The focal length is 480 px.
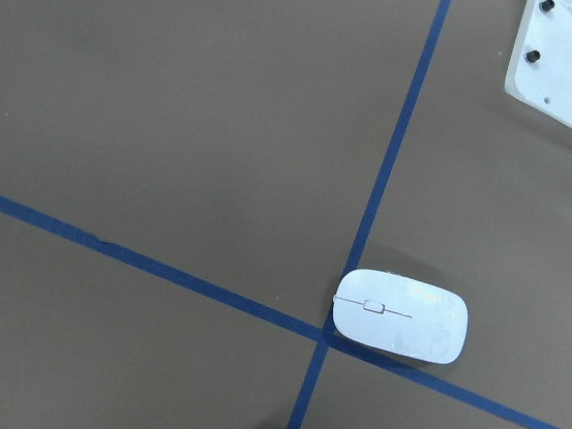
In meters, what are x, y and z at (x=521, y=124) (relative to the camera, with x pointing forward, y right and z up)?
(0.446, 0.217, 0.083)

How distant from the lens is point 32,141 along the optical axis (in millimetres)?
326

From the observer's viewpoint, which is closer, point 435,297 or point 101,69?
point 101,69

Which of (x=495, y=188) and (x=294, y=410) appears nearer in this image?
(x=294, y=410)

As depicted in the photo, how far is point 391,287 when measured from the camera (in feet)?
1.204

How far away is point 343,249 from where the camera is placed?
1.256 feet

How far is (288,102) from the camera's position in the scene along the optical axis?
0.385m

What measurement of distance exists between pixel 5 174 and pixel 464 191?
0.359 metres

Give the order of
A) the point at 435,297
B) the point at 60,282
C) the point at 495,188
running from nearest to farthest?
the point at 60,282
the point at 435,297
the point at 495,188

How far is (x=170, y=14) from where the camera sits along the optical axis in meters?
0.365

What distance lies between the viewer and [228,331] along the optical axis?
35.0 cm

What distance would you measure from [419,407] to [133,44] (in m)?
0.355

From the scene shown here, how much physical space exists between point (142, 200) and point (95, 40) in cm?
12.1

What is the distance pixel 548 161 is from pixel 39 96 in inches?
17.07

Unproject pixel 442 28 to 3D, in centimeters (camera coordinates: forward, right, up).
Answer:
(43.6, 14.1, 16.9)

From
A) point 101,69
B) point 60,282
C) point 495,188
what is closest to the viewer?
point 60,282

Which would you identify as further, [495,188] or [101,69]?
[495,188]

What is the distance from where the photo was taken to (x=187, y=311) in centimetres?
34.4

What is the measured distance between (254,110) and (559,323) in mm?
325

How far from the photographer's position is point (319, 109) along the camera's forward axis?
0.392 meters

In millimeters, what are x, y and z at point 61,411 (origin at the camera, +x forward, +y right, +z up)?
(313, -147, -130)

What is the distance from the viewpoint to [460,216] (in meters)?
0.416

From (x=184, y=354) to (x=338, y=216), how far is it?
157mm
